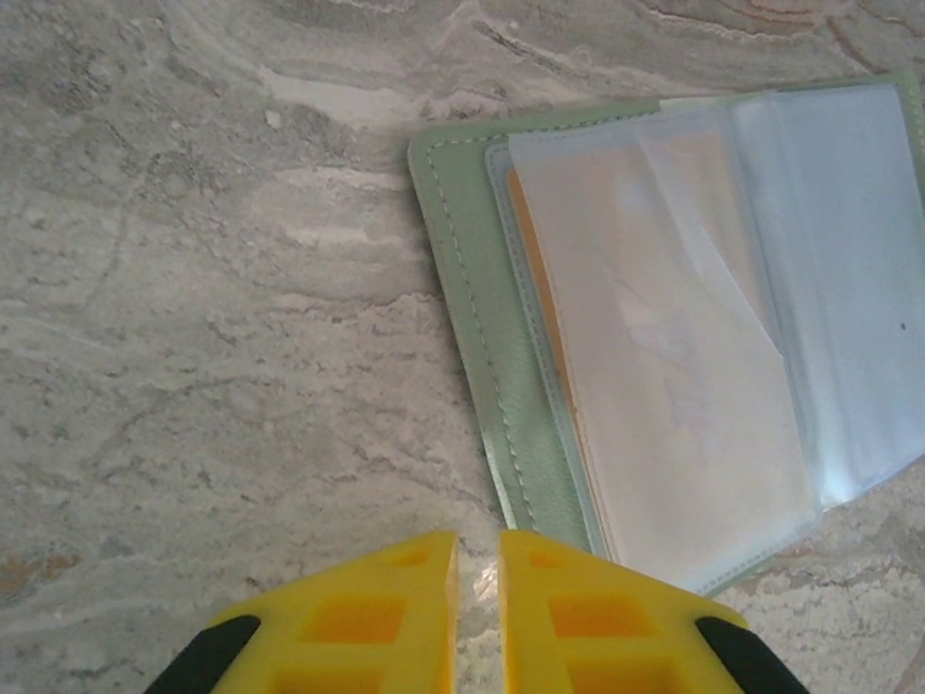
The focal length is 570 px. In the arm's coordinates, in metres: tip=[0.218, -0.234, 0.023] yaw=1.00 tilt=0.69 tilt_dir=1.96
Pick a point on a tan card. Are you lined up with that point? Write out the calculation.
Tan card: pixel (538, 275)
Going straight down, the gripper lands at: (452, 546)
Error right in the image ≈ 0.017 m
Error up in the image ≈ 0.051 m
Image right, in the arm's axes = (cos(yaw), sin(yaw)) = (cos(1.00), sin(1.00)) = (0.540, 0.841)
Image up, in the arm's axes = (-sin(yaw), cos(yaw)) = (-0.841, 0.540)
Move = error right × image right + error up × image up = 0.017 × (0.540, 0.841) + 0.051 × (-0.841, 0.540) = (-0.034, 0.042) m
Goal = tip + move = (0.218, -0.234) + (-0.034, 0.042) = (0.184, -0.192) m
Distance to move = √((-0.034)² + 0.042²) = 0.054 m
Lined up (within 0.02 m)? 0.054 ≥ 0.02, so no
